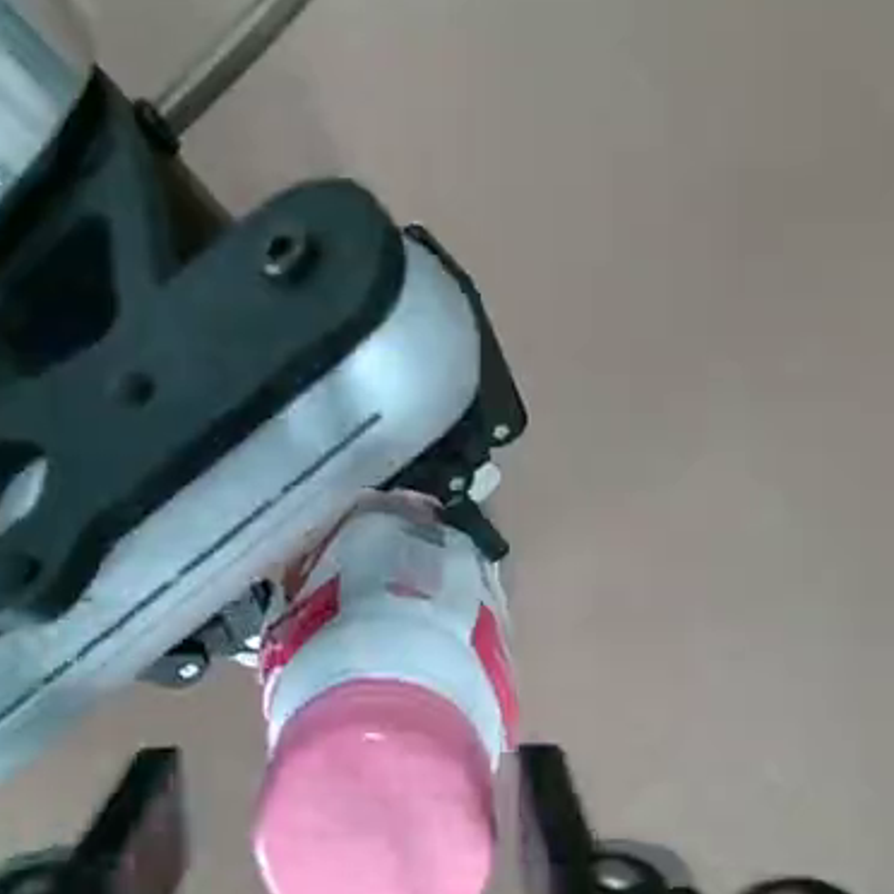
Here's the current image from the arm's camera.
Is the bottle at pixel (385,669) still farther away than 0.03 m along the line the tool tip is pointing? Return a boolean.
False
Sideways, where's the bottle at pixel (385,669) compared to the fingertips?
To be in line with the bottle at pixel (385,669), the fingertips should slide 0.005 m right.
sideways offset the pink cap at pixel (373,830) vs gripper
The lateral offset of the pink cap at pixel (373,830) from the gripper fingertips is 0.003 m right.
